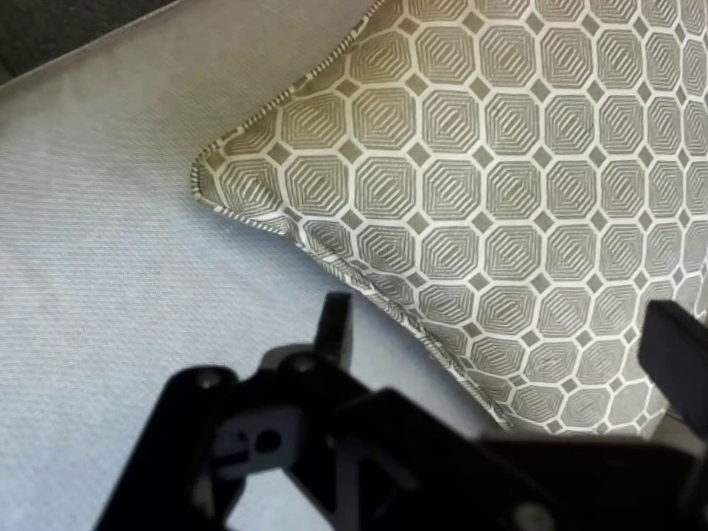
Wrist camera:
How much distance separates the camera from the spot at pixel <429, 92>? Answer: It's 35.5cm away.
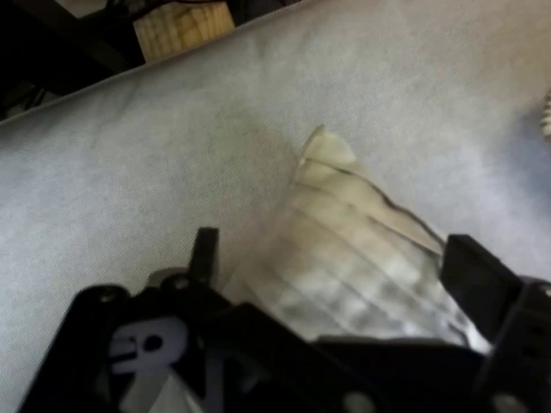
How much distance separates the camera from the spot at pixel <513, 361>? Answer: It's 8.4cm away.
